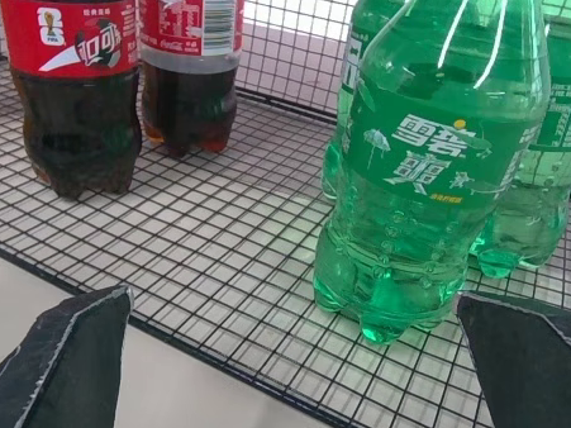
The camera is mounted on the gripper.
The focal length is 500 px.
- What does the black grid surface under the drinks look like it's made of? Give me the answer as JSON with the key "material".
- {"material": "metal wire"}
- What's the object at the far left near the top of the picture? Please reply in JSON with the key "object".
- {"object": "a bottle of cola with a red label"}
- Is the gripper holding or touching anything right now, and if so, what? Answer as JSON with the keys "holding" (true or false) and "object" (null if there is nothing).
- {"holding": false, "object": null}
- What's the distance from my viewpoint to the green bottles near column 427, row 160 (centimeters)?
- Roughly 17.2 centimeters
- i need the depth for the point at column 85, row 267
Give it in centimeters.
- Roughly 23.8 centimeters
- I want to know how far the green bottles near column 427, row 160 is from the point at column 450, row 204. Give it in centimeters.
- Roughly 2.0 centimeters
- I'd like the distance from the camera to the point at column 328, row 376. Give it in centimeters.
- Roughly 20.4 centimeters
